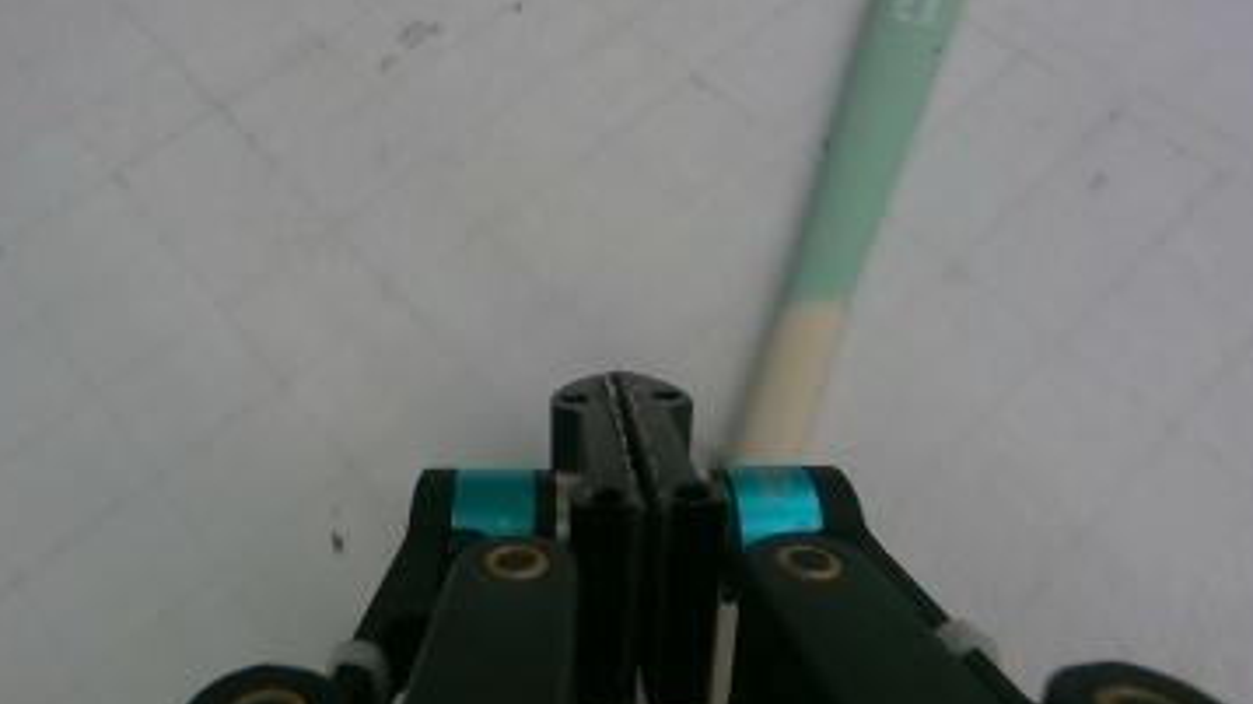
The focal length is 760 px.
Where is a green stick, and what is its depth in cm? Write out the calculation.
Position in the image: (859, 173)
Edges: (805, 212), (878, 238)
Apparent size = √((878 - 805)² + (238 - 212)²) = 77 px
Real size ≈ 1.3 cm
Depth = focal length · real size / apparent size = 760 · 1.3 / 77 = 12.8 cm
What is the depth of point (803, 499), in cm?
7.8
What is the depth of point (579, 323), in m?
0.123
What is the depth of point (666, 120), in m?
0.140
